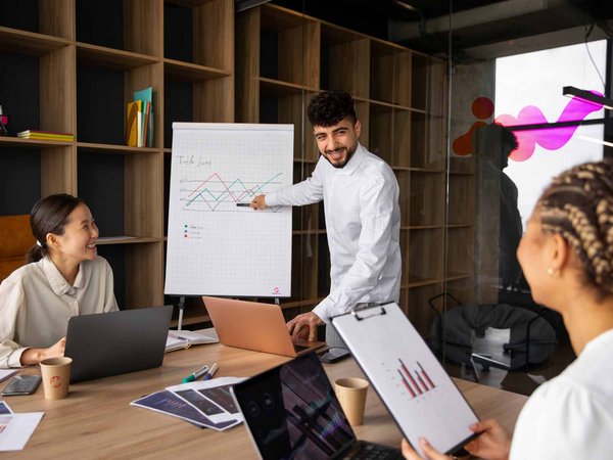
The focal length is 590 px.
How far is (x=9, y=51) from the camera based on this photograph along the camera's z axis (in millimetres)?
3121

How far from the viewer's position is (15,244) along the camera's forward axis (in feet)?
9.28

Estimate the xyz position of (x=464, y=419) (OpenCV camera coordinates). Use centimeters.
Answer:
(31, 37, 114)

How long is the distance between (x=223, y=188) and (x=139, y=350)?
5.57ft

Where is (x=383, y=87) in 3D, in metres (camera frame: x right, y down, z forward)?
(0.46, -0.86, 3.54)

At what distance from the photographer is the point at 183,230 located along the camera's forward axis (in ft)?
10.7

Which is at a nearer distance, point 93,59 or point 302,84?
point 93,59

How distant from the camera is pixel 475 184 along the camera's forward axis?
3.14 meters

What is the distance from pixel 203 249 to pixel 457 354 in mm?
1541

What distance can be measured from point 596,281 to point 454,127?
2.47m

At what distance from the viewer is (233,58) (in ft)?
12.1

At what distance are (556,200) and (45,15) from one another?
10.2ft

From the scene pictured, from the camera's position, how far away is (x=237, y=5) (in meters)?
3.80

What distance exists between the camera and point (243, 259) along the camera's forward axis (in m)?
3.26

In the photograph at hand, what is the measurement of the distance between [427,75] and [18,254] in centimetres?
232

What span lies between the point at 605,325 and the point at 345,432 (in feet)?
1.86

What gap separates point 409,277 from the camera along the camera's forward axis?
3436 mm

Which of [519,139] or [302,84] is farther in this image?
[302,84]

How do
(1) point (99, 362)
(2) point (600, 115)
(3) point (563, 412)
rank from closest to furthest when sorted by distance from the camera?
(3) point (563, 412)
(1) point (99, 362)
(2) point (600, 115)

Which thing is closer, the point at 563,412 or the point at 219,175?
the point at 563,412

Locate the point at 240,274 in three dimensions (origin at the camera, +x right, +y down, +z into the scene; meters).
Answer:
(-0.36, 0.25, 3.25)

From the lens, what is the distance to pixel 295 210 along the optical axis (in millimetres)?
4066

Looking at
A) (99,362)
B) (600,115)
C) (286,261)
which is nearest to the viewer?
(99,362)
